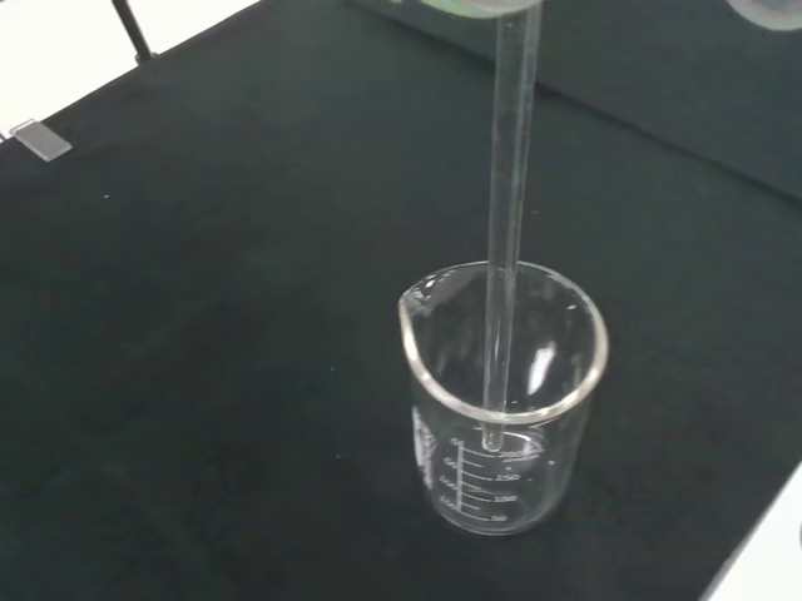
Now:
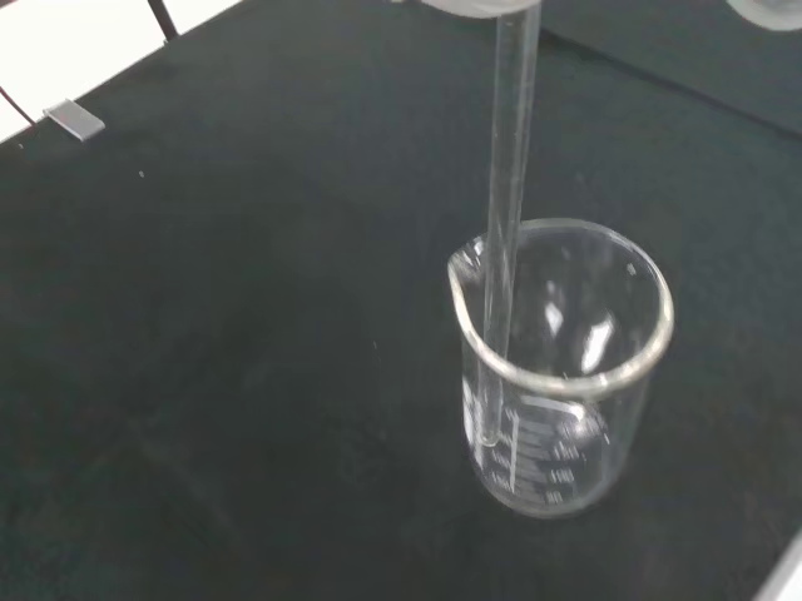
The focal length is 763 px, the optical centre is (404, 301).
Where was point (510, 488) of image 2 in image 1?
[457, 508]
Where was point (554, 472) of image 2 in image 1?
[498, 493]
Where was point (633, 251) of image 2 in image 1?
[572, 291]
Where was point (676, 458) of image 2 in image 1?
[614, 480]
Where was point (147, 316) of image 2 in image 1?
[111, 336]
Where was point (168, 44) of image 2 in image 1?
[142, 66]
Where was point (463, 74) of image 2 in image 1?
[424, 106]
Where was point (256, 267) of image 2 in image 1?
[220, 290]
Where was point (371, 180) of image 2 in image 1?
[334, 208]
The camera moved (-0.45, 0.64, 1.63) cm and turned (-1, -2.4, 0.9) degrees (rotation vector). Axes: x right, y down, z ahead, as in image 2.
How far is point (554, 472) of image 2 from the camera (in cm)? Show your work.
In image 1: (498, 493)
Lens distortion: small
With the camera's turn undone = (498, 493) rotated by (1, 2.4, -0.9) degrees = (533, 478)
Shift in x = 533 - 554 = -21 px
Pixels from centre = 533 - 404 = 129 px
Depth = (focal length * move right - pixels from centre * move ahead) / shift = (763 * (-0.45) - 129 * 1.63) / (-21) = (-343.35 - 210.27) / (-21) = -553.62 / (-21) = 26.4 cm
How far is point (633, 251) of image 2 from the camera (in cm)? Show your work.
In image 1: (572, 291)
Lens distortion: small
With the camera's turn undone = (572, 291) rotated by (1, 2.4, -0.9) degrees = (606, 275)
Shift in x = 606 - 633 = -27 px
Pixels from centre = 606 - 404 = 202 px
Depth = (focal length * move right - pixels from centre * move ahead) / shift = (763 * (-0.45) - 202 * 1.63) / (-27) = (-343.35 - 329.26) / (-27) = -672.61 / (-27) = 24.9 cm
